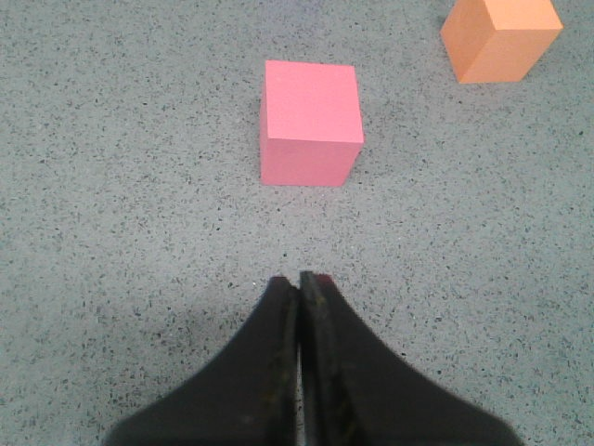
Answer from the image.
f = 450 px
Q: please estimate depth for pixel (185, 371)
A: 26.3cm.
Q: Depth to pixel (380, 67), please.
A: 39.1cm.
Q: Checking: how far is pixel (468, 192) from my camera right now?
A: 34.8cm.
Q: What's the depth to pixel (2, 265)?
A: 27.6cm.
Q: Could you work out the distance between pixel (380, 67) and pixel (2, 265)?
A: 31.3cm.
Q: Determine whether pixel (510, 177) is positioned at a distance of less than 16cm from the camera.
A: No.
